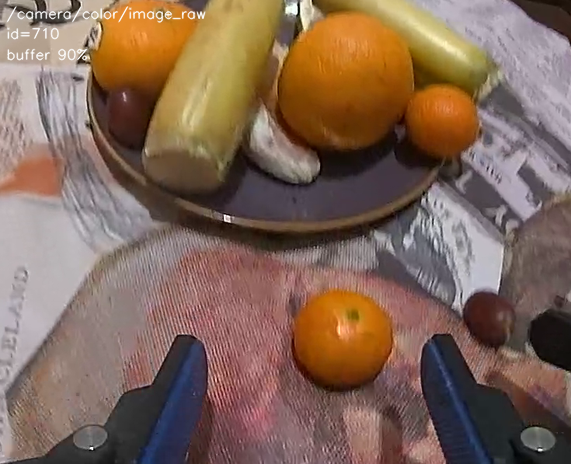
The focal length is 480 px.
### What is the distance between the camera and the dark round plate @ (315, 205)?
Roughly 21.0 centimeters from the viewpoint.

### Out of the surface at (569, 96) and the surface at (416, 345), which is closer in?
The nearer one is the surface at (416, 345).

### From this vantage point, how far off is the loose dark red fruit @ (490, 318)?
About 17.8 centimeters.

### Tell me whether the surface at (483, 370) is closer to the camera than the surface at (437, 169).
yes

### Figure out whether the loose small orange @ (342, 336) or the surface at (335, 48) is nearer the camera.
The loose small orange @ (342, 336) is closer.

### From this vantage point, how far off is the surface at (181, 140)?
Around 16.8 centimeters.

